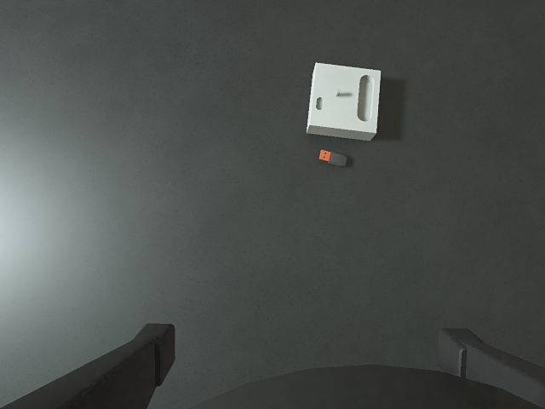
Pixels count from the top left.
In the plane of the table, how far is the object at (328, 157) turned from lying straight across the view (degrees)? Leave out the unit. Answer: 16
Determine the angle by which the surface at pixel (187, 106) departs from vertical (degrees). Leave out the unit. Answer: 90
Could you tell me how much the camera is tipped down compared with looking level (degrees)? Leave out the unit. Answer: 80
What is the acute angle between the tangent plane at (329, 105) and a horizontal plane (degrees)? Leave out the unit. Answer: 0
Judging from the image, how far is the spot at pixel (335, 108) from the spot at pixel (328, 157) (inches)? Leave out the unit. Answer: 2
